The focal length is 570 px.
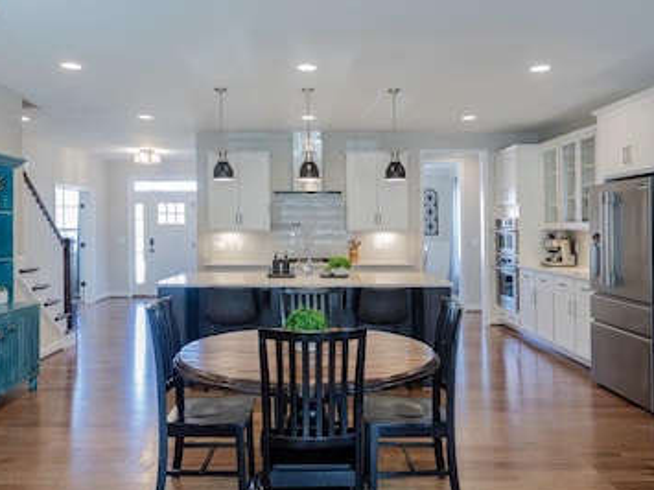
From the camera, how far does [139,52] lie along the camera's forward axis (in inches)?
159

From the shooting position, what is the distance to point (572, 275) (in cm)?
584

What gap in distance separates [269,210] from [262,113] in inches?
61.7

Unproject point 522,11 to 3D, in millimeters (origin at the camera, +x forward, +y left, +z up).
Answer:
(3465, -1162, 1405)

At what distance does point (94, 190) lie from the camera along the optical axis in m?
9.96

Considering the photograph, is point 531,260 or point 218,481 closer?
point 218,481

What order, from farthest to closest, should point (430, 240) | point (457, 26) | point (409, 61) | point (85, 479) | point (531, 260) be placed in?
1. point (430, 240)
2. point (531, 260)
3. point (409, 61)
4. point (457, 26)
5. point (85, 479)

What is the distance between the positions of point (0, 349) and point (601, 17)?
4827 millimetres

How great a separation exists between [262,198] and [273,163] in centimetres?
53

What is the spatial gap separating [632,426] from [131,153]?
8.40 metres

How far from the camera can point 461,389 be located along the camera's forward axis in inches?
194

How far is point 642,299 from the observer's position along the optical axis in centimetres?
442

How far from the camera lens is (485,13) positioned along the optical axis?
348cm

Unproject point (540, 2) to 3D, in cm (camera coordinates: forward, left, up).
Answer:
(333, -122, 140)

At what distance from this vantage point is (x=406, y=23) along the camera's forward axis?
11.8 feet

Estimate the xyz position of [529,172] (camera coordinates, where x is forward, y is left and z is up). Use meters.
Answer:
(7.15, -2.47, 0.91)

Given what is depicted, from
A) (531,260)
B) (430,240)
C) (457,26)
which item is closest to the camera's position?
(457,26)

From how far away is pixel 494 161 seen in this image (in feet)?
25.9

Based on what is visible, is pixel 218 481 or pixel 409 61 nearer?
pixel 218 481

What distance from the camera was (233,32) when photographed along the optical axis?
366 centimetres

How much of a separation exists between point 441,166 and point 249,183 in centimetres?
381

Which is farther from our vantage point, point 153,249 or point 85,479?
point 153,249

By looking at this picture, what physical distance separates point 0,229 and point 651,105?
211 inches
